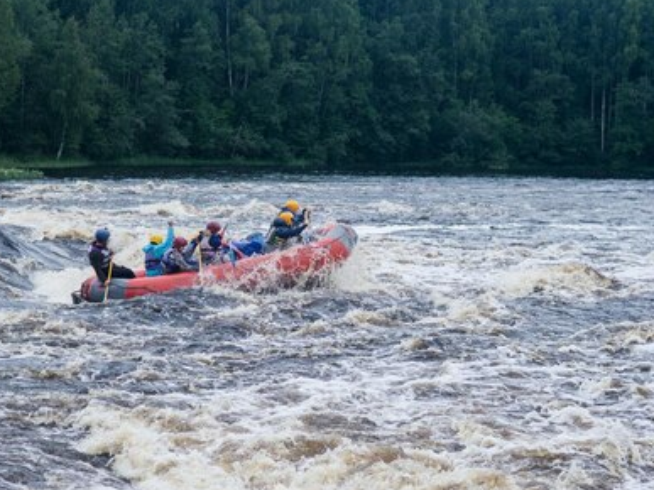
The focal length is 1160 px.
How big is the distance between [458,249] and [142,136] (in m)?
47.5

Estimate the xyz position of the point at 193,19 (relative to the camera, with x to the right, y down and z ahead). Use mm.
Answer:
(-9017, -15218, 78505)

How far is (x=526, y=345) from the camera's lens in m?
15.2

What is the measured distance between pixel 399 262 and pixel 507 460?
14.0 m

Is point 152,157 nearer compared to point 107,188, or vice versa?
point 107,188

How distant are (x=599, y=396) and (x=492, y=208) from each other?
27.2 metres

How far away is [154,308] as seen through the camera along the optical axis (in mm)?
17363

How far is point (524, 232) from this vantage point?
30850 millimetres

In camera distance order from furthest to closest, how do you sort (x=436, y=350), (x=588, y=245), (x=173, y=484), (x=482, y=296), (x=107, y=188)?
1. (x=107, y=188)
2. (x=588, y=245)
3. (x=482, y=296)
4. (x=436, y=350)
5. (x=173, y=484)

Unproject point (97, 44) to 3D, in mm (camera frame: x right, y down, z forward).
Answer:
(-13902, -12108, 70134)

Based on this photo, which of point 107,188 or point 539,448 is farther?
point 107,188

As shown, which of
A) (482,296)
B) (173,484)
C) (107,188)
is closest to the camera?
(173,484)

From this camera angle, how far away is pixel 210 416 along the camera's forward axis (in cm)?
1132

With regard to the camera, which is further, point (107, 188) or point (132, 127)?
point (132, 127)

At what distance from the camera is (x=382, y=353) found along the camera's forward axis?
14.6 m

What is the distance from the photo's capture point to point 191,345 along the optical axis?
14.9m

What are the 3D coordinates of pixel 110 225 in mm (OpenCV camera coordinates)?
(-5564, -501, 29703)

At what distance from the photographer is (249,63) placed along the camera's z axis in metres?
78.2

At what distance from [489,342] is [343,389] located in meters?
3.41

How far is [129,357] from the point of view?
1403cm

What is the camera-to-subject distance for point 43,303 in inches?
731

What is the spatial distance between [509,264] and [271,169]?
143 feet

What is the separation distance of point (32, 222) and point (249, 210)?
7.90m
